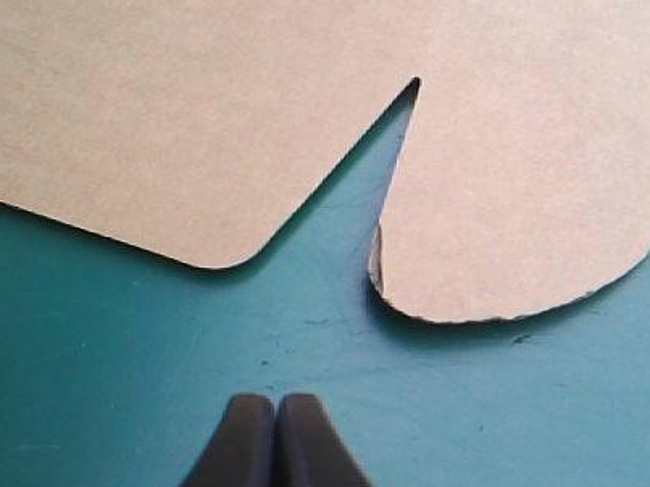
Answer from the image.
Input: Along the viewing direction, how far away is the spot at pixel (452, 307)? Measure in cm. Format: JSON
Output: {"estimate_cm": 25.1}
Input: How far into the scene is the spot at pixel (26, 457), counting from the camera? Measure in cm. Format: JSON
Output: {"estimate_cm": 22.8}
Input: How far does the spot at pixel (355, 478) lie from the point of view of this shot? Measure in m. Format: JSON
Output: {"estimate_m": 0.094}
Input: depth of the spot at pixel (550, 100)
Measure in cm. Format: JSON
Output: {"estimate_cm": 28.7}
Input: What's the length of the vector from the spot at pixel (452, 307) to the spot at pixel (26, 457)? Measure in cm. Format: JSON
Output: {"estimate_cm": 13.5}
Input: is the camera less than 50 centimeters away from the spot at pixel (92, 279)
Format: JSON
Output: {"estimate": true}
